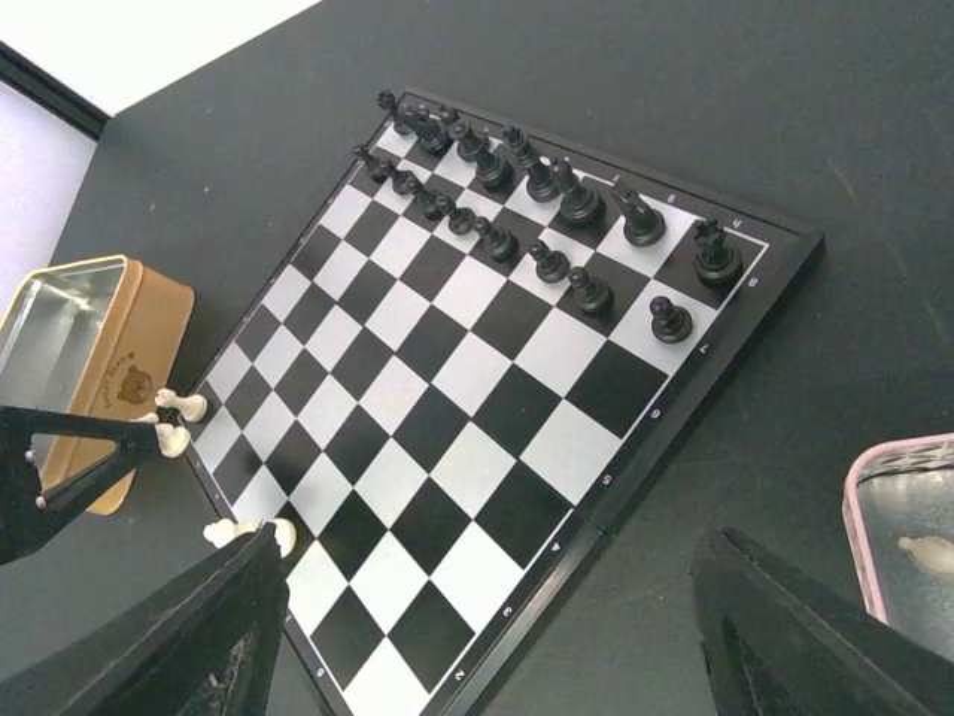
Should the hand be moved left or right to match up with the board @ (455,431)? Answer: left
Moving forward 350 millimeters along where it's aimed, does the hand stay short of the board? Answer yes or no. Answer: no
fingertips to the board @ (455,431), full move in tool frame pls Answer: left: 13 millimeters, down: 76 millimeters, forward: 156 millimeters
